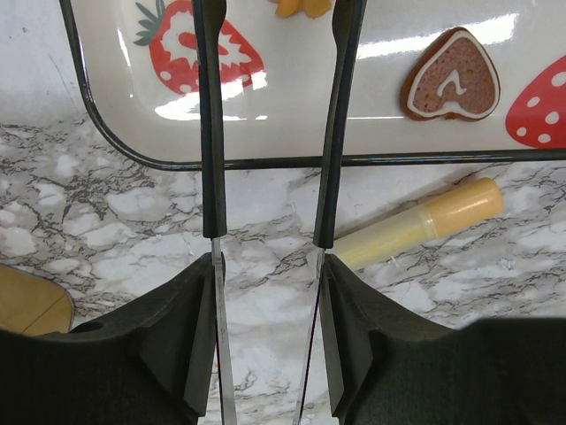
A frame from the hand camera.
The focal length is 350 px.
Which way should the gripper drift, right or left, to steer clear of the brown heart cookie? Left.
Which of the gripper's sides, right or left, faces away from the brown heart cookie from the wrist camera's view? Left.
